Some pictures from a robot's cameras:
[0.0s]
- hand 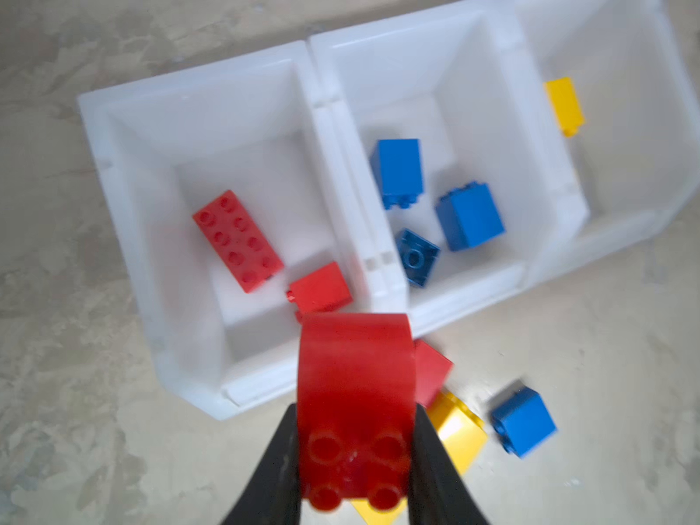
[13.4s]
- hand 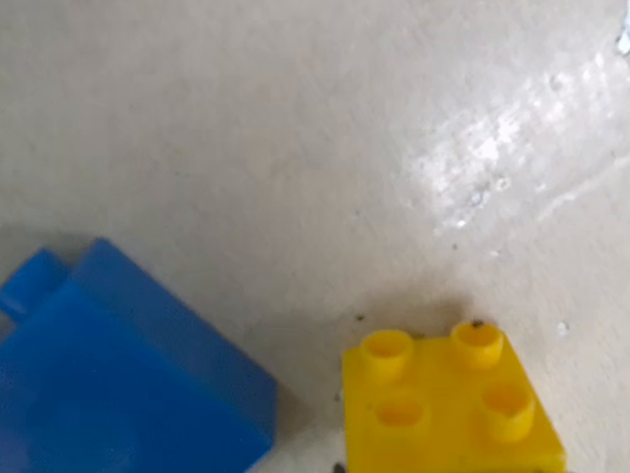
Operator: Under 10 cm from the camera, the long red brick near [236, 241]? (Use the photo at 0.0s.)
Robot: No.
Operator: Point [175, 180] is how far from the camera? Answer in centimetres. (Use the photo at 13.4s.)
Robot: Around 10 cm.
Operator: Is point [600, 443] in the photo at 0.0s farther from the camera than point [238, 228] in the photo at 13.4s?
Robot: Yes.
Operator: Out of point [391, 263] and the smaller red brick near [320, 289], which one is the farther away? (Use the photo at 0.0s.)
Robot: The smaller red brick near [320, 289].
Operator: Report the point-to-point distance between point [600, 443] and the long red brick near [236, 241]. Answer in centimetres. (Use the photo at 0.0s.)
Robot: Around 34 cm.
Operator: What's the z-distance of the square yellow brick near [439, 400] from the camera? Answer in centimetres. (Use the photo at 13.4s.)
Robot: Around 9 cm.
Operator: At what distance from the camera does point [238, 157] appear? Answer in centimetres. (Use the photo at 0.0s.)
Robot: Around 23 cm.
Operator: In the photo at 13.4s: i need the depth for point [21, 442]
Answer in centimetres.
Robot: Around 9 cm.
